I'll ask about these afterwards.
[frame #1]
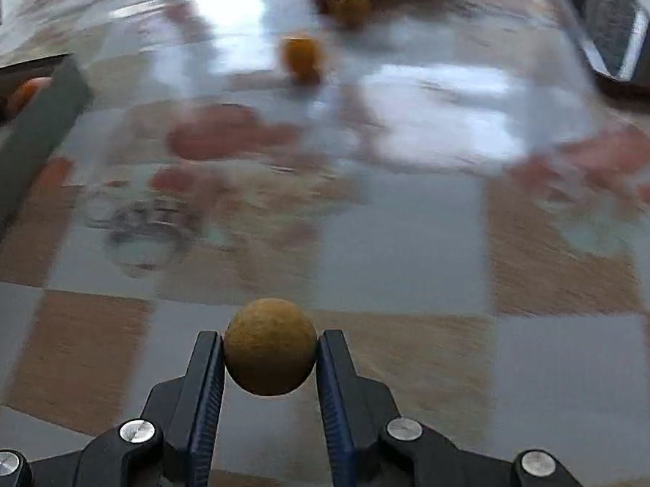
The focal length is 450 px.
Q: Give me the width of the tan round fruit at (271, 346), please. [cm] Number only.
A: 2.4
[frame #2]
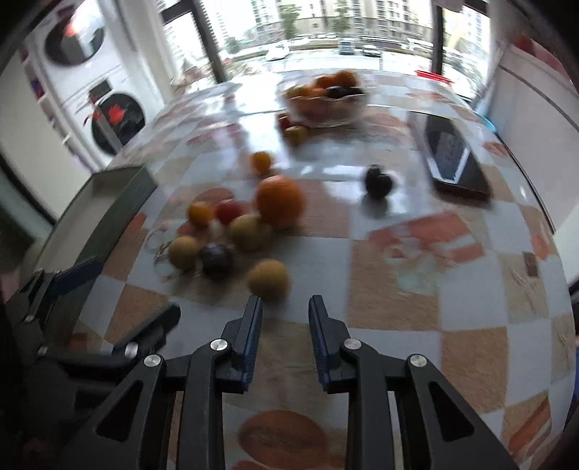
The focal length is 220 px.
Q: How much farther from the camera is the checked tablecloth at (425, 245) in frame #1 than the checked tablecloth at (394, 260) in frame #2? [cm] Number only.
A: 2.8
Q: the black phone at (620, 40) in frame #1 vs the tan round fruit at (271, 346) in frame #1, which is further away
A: black phone
